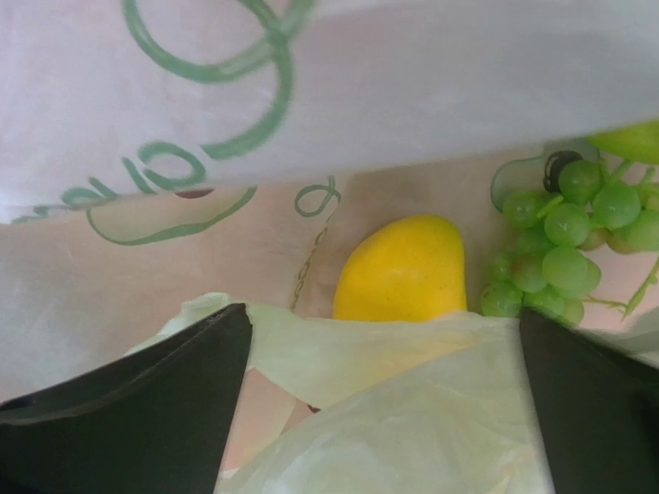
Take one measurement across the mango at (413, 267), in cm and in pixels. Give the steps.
Real size ≈ 5.4 cm
Edges: (343, 267), (465, 267)
Size in the image = 465 − 343 = 122 px
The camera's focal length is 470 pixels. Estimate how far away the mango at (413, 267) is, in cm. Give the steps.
Distance from the camera = focal length × real size / size in the image = 470 × 5.4 / 122 = 20.8 cm
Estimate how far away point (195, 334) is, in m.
0.116
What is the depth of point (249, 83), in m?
0.174
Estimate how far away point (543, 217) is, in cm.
21.2
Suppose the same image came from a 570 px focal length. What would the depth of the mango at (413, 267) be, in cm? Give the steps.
Distance from the camera = focal length × real size / size in the image = 570 × 5.4 / 122 = 25.2 cm
